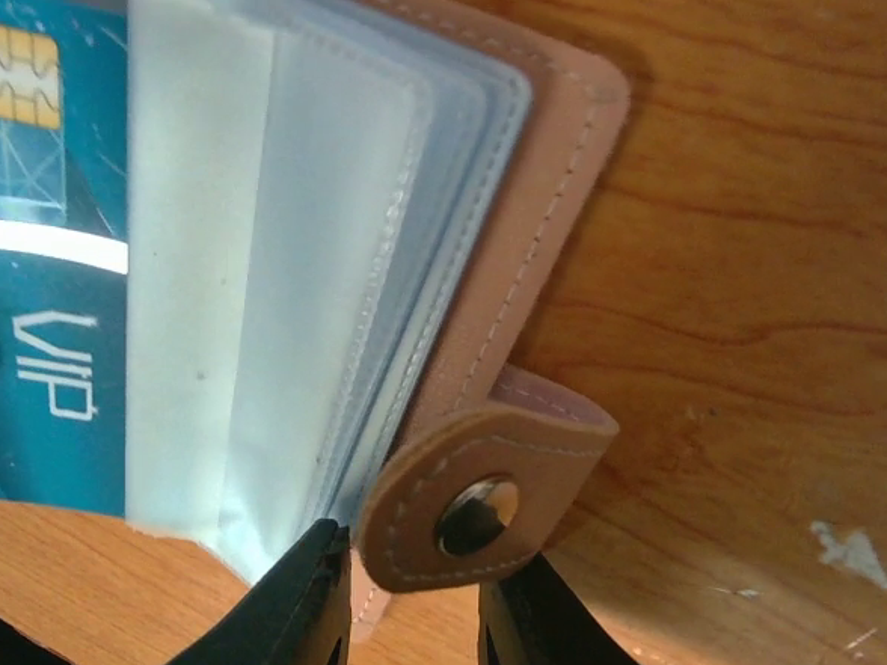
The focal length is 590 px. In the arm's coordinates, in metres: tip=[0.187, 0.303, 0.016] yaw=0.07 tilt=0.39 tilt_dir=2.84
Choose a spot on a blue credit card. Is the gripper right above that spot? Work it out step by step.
Blue credit card: pixel (29, 232)
Where the gripper would land: (432, 527)
Gap right in the image: about -0.054 m
Gap up in the image: about 0.050 m
Image right, in the arm's axes = (cos(yaw), sin(yaw)) = (cos(0.07), sin(0.07)) = (0.998, 0.070)
Image up, in the arm's axes = (-sin(yaw), cos(yaw)) = (-0.070, 0.998)
Move = gap right * image right + gap up * image up = -0.054 * (0.998, 0.070) + 0.050 * (-0.070, 0.998) = (-0.057, 0.046) m
Goal = tip + move = (0.187, 0.303) + (-0.057, 0.046) = (0.130, 0.349) m
Distance to move = sqrt((-0.057)^2 + 0.046^2) = 0.073 m
Lined up (within 0.02 m)? 0.073 >= 0.02, so no
